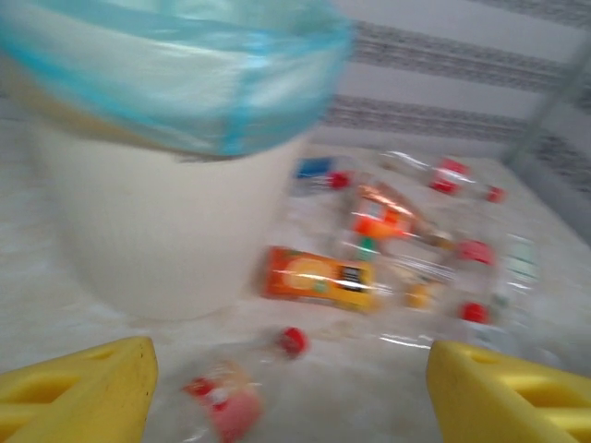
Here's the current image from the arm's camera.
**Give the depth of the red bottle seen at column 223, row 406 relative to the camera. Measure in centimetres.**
About 29.3 cm from the camera.

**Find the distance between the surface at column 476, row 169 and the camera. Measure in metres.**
It's about 0.836 m away.

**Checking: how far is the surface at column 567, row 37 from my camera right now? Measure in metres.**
0.732 m from the camera.

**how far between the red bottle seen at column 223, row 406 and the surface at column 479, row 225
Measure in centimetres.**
Close to 57.0 cm.

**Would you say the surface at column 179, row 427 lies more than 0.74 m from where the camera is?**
no

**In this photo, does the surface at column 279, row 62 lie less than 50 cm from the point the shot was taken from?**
yes

